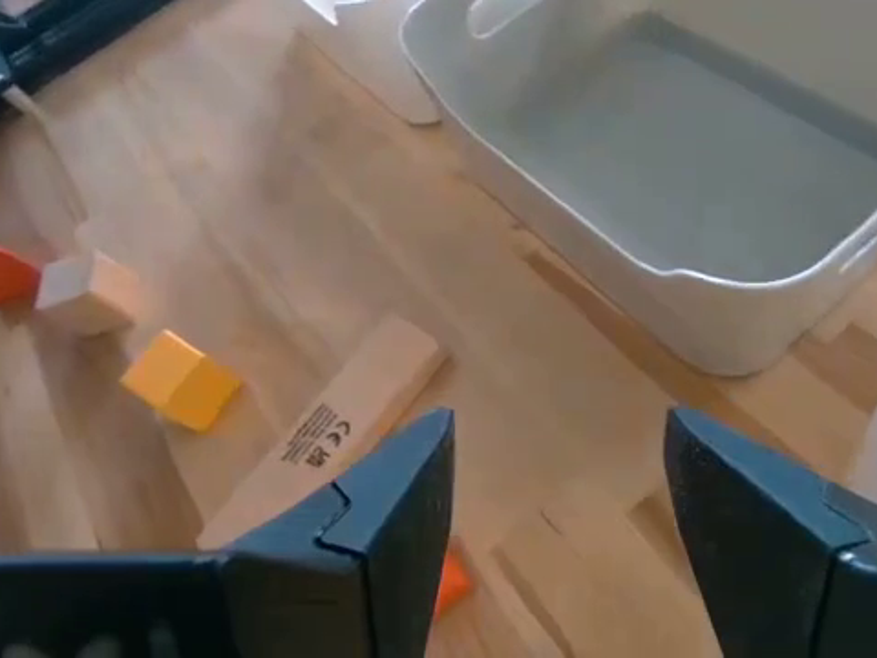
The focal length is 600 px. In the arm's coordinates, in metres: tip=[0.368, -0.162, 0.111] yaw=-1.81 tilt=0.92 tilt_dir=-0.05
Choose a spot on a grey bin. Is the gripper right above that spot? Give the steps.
Grey bin: pixel (739, 156)
Going straight down, the gripper lands at: (622, 555)
Offset right in the image ~ 0.071 m
Offset up in the image ~ 0.172 m
Image right, in the arm's axes = (cos(yaw), sin(yaw)) = (cos(-1.81), sin(-1.81)) = (-0.237, -0.972)
Image up, in the arm's axes = (-sin(yaw), cos(yaw)) = (0.972, -0.237)
Move = offset right * image right + offset up * image up = 0.071 * (-0.237, -0.972) + 0.172 * (0.972, -0.237) = (0.150, -0.110) m
New position = tip + move = (0.368, -0.162) + (0.150, -0.110) = (0.518, -0.272) m
Length of the move = sqrt(0.150**2 + (-0.110)**2) = 0.186 m
Lined up (within 0.02 m)? 0.186 >= 0.02, so no
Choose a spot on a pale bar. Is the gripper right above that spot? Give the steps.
Pale bar: pixel (326, 439)
Going straight down, the gripper lands at: (622, 555)
Offset right in the image ~ -0.114 m
Offset up in the image ~ 0.046 m
Image right, in the arm's axes = (cos(yaw), sin(yaw)) = (cos(-1.81), sin(-1.81)) = (-0.237, -0.972)
Image up, in the arm's axes = (-sin(yaw), cos(yaw)) = (0.972, -0.237)
Move = offset right * image right + offset up * image up = -0.114 * (-0.237, -0.972) + 0.046 * (0.972, -0.237) = (0.072, 0.100) m
New position = tip + move = (0.368, -0.162) + (0.072, 0.100) = (0.440, -0.062) m
Length of the move = sqrt(0.072**2 + 0.100**2) = 0.123 m
Lined up (within 0.02 m)? 0.123 >= 0.02, so no
